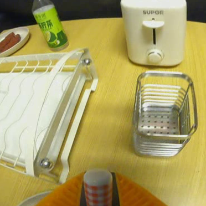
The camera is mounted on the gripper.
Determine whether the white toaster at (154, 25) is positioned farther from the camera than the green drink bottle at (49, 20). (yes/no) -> no
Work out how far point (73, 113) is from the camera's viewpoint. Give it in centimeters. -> 32.0 centimeters
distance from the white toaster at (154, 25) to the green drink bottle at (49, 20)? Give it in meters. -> 0.272 meters
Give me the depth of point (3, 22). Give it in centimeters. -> 75.4 centimeters
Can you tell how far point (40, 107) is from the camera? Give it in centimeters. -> 19.1 centimeters
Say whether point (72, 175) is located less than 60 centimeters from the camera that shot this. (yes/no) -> yes
